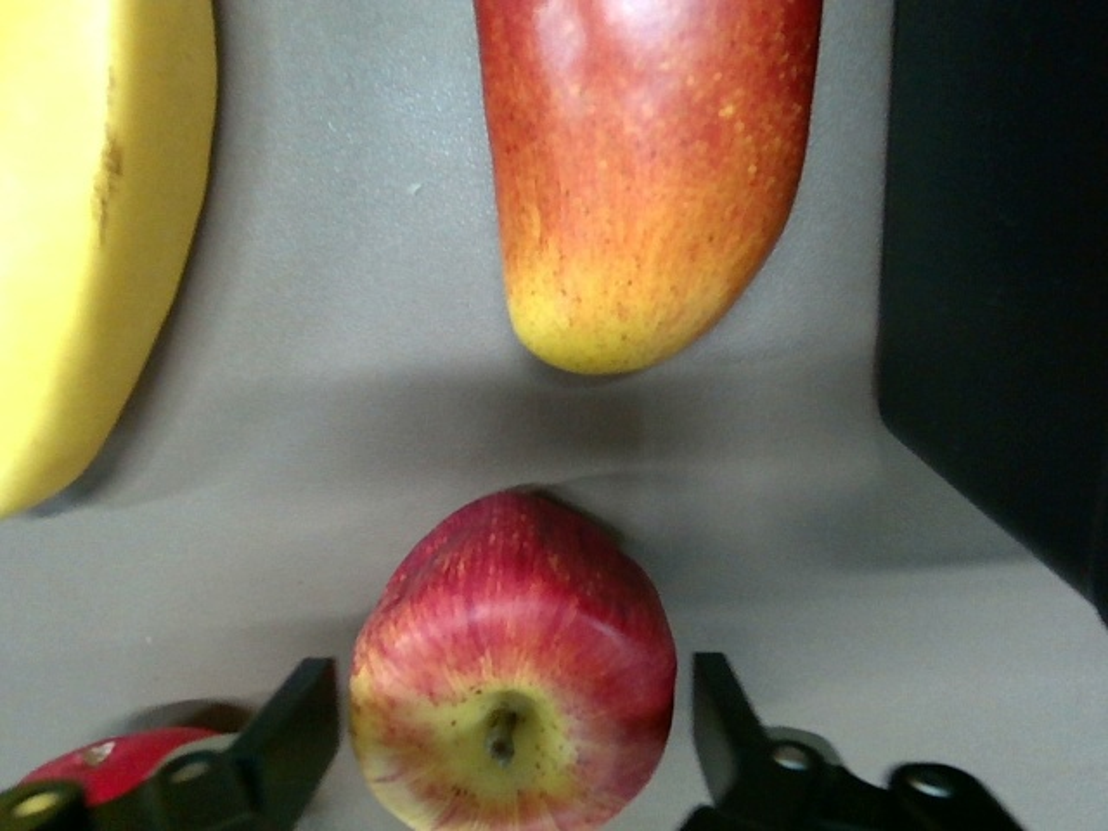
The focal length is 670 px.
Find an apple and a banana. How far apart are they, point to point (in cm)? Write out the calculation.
Apple: pixel (513, 670), depth ~ 12.4 cm
Banana: pixel (106, 78), depth ~ 12.5 cm
Gap across the image ~ 13.5 cm
Depth gap = 12.5 - 12.4 = 0.1 cm
Straight-line distance = sqrt(gap across the image**2 + depth gap**2) = sqrt(13.5**2 + 0.1**2) = 13.5 cm
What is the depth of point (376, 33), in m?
0.152
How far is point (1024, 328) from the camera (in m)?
0.106
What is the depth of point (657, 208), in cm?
11.2
